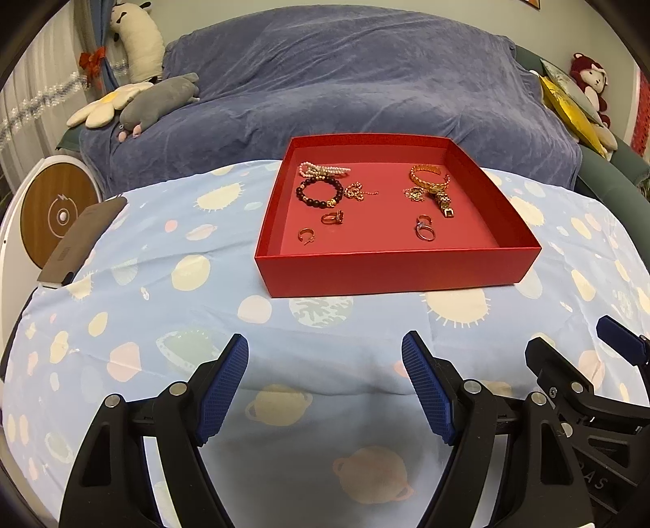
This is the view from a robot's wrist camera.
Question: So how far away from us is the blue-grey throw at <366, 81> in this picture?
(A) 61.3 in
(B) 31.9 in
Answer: B

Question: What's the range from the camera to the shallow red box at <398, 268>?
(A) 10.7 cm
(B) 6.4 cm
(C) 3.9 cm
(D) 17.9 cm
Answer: D

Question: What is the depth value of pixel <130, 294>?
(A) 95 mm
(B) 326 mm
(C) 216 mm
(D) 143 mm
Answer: C

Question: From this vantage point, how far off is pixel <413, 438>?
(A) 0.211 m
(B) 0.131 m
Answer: B

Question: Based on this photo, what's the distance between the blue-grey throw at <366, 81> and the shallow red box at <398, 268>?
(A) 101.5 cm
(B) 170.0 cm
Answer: A

